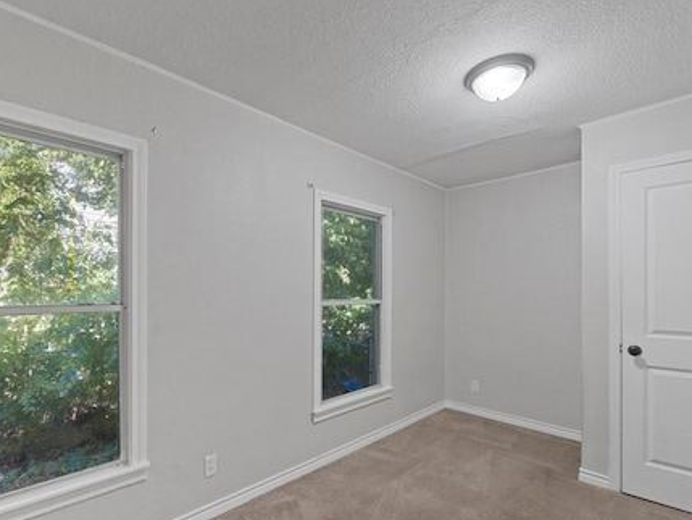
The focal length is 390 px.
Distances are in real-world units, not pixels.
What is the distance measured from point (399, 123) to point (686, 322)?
6.92 feet

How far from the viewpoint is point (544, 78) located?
7.34ft

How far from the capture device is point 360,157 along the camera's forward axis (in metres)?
3.37

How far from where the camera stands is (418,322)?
13.0 ft

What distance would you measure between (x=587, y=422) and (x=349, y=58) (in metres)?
2.74

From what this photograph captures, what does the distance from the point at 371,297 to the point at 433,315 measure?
0.97 metres

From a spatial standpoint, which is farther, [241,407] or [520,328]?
[520,328]

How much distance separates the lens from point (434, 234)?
428 cm

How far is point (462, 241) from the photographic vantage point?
4.36 m

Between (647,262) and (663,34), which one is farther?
(647,262)

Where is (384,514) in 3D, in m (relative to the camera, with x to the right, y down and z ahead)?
(0.22, 1.49, 2.20)

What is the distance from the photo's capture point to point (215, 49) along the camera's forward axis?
1896 millimetres

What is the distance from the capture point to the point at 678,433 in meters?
2.40

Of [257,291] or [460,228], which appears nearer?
[257,291]

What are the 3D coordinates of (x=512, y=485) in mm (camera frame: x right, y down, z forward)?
(1095, 1508, 2587)

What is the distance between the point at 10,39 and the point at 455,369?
4.27 m

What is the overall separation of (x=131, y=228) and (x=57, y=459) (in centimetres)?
112

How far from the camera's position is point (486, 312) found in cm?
413

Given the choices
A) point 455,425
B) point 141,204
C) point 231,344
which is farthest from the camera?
point 455,425

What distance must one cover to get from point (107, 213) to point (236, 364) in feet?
3.57

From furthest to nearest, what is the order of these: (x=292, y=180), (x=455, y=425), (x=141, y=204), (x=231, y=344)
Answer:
(x=455, y=425)
(x=292, y=180)
(x=231, y=344)
(x=141, y=204)

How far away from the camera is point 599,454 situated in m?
2.64

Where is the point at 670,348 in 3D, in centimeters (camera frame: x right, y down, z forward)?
(193, 54, 247)
